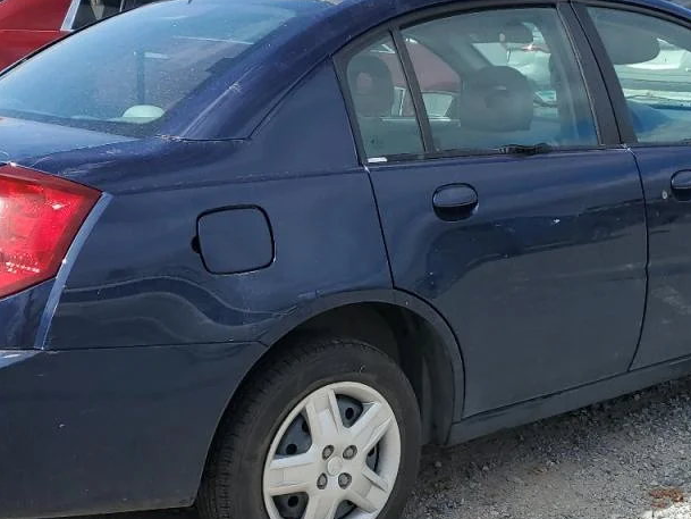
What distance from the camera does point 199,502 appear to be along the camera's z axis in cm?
335

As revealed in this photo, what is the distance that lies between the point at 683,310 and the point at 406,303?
4.44 ft

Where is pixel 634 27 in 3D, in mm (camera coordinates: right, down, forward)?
(1032, -822, 4467)

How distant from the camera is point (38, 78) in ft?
13.2

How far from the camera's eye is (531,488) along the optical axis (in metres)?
4.24

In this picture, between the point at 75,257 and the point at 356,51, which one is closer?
the point at 75,257

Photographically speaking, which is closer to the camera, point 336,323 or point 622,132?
point 336,323

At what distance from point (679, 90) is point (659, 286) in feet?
2.74

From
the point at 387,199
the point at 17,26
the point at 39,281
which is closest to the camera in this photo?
the point at 39,281

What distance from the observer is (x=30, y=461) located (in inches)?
116

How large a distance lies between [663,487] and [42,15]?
527cm

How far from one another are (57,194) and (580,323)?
185 centimetres

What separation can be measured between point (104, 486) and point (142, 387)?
0.93 ft

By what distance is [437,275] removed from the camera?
3.59 m

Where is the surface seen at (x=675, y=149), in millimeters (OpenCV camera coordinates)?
(1162, -384, 4379)

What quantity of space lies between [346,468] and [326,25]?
1.29m

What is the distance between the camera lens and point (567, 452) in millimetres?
4581

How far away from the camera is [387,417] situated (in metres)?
3.57

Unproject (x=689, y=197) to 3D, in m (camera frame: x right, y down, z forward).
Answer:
(1.20, -0.21, 4.34)

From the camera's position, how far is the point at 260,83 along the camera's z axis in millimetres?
3417

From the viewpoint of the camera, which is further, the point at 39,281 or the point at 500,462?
the point at 500,462

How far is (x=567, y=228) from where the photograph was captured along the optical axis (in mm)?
3938

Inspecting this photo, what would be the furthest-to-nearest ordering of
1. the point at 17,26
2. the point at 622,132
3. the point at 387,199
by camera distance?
the point at 17,26 > the point at 622,132 > the point at 387,199
